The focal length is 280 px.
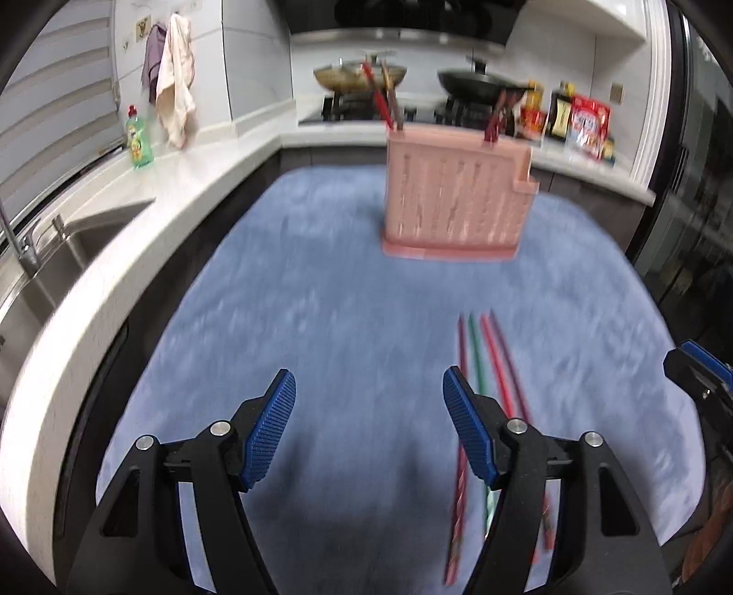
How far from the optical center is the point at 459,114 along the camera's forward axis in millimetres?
773

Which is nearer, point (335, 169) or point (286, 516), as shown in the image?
point (286, 516)

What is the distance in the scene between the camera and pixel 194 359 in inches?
9.04

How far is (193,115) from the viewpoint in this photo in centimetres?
57.4

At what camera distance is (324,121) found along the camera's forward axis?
0.706 metres

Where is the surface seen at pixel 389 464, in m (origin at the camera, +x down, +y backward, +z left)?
(0.119, -0.175, -0.016)

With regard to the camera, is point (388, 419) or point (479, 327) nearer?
point (388, 419)

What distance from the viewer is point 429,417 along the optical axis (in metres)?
0.201

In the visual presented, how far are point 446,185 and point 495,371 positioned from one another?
19.3 centimetres

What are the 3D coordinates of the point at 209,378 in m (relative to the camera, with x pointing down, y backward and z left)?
(0.073, -0.217, 0.142)

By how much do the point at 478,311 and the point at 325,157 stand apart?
0.616m

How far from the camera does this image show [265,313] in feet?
0.894

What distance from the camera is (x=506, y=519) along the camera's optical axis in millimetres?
40

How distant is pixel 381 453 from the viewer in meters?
0.181

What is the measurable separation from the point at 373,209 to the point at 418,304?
203mm

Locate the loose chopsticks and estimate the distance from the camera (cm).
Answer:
(480, 375), 22.5 cm

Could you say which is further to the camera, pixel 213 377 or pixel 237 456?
pixel 213 377

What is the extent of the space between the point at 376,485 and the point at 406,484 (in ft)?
0.068
